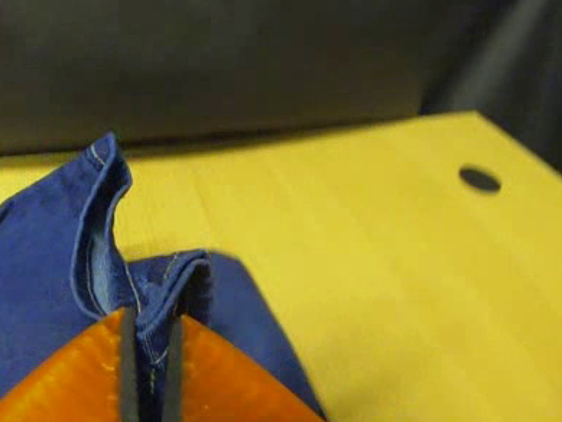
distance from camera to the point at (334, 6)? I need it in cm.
36.5 cm

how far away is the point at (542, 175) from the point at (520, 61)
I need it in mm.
164 mm

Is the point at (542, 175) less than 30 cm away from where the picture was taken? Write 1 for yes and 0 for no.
0

